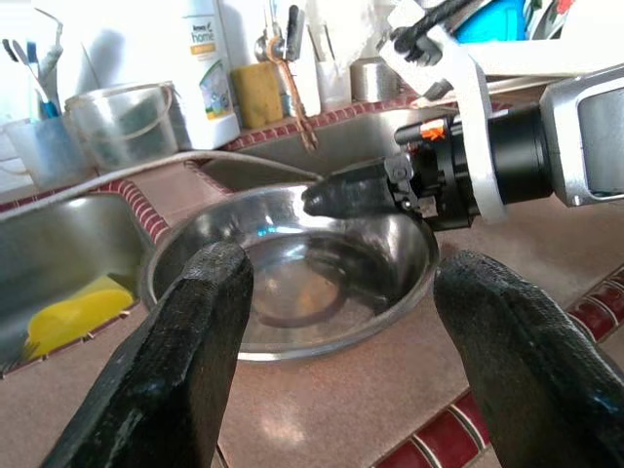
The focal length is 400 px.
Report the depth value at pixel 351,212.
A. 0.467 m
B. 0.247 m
B
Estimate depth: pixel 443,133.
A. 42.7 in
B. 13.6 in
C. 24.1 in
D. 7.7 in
D
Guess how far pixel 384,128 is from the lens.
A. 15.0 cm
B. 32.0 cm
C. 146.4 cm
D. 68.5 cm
D
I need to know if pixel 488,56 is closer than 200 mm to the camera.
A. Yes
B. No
B
